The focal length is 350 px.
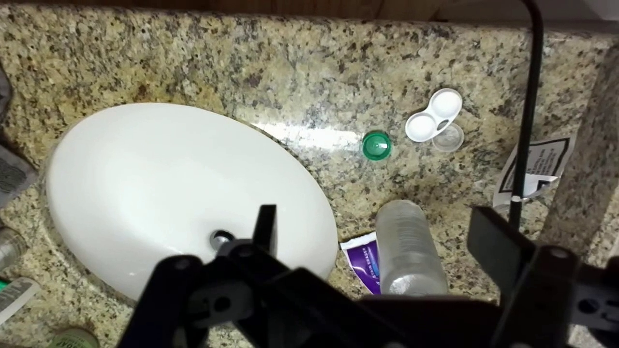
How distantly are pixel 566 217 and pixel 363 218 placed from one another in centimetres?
20.4

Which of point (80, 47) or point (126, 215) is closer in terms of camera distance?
point (80, 47)

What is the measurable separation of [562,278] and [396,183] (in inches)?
12.21

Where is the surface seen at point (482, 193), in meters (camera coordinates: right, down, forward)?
(0.193, 0.019, 0.395)

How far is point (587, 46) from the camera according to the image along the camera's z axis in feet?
1.071

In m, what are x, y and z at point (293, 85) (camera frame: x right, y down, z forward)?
(-0.017, -0.097, 0.380)

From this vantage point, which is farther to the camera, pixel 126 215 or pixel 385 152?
pixel 126 215

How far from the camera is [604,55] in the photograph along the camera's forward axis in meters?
0.325

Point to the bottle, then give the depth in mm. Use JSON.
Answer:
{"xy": [408, 246], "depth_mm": 321}

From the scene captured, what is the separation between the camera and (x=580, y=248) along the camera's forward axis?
1.075ft

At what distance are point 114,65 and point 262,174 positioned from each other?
0.675 feet

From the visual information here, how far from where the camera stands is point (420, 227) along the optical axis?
355 mm

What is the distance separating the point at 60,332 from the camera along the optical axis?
605 mm

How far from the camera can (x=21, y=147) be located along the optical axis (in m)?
0.469

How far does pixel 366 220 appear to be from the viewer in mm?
427

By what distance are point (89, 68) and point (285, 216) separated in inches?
11.23

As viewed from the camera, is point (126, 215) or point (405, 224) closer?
point (405, 224)

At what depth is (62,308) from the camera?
0.580 meters

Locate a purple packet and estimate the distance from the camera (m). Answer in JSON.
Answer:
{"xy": [364, 261], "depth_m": 0.430}
